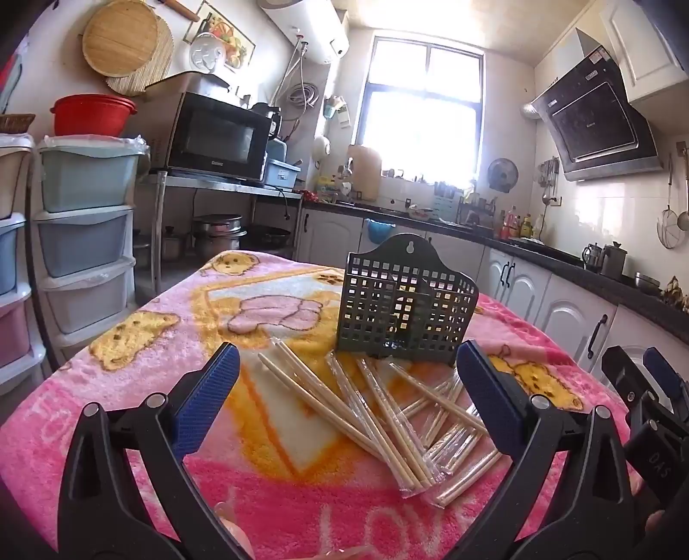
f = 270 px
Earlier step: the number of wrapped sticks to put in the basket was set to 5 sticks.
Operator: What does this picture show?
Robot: It shows a gripper's view of a kitchen table with wrapped sticks scattered in front of a dark plastic basket.
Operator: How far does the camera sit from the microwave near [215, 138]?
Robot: 73.6 cm
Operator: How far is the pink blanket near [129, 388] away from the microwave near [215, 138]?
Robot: 82.8 cm
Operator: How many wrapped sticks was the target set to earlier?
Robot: 5 sticks
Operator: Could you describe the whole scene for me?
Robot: A table covered with a fuzzy pink and yellow cloth stands in a kitchen, with a dark basket and several thin sticks in clear wrappers on it. Behind it are white cabinets with a dark countertop, a bright window and a range hood, while a microwave and stacked storage bins sit to the left. Black gripper parts with blue pads reach in from the bottom of the view.
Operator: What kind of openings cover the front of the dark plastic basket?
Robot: A grid of small rectangular holes
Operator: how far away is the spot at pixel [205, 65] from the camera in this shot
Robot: 84.9 cm
